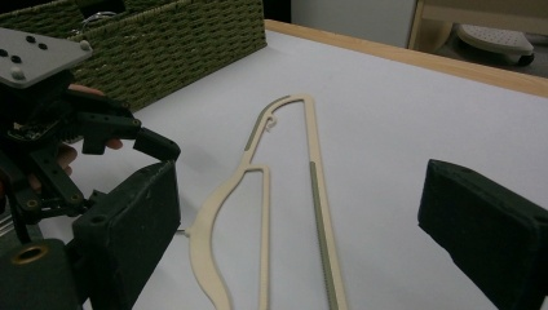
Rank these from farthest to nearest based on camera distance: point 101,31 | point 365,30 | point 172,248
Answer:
1. point 365,30
2. point 101,31
3. point 172,248

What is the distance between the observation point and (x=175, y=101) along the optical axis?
42.9cm

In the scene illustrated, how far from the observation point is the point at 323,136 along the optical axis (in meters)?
0.331

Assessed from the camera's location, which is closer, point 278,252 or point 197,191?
point 278,252

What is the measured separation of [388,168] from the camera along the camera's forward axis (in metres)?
0.284

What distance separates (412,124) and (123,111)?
1.012 ft

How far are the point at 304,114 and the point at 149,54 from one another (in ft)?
0.775

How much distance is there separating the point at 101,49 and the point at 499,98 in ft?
1.652

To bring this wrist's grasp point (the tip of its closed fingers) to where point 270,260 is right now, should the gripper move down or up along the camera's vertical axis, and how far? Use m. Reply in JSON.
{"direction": "down", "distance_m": 0.079}

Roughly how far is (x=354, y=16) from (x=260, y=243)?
61.54 inches

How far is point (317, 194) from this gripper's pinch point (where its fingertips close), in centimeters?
16.0

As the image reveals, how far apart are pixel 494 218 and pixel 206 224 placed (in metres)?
0.226

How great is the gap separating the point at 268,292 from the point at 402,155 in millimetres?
194

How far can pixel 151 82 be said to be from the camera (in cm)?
41.6

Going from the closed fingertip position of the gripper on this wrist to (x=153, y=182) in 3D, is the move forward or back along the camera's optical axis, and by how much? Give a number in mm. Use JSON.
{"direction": "back", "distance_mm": 34}

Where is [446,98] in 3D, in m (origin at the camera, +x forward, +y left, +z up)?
(0.358, -0.222, 0.072)

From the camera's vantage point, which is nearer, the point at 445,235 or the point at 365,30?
the point at 445,235

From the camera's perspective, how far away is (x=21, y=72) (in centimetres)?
17.4

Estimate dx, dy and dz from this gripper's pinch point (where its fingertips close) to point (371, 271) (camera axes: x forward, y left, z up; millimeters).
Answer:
(100, -66, -82)

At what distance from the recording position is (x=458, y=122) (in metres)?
0.323

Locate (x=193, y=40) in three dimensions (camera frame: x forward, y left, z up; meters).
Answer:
(0.434, 0.124, 0.177)

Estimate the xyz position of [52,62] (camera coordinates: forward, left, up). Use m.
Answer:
(0.190, 0.150, 0.063)

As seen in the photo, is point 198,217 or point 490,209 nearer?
point 490,209

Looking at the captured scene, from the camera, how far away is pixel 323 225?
0.243 meters

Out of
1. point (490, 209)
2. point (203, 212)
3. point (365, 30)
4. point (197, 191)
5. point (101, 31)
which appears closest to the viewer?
point (490, 209)

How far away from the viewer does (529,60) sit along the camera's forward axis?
1.476 meters

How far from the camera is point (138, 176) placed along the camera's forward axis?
0.080m
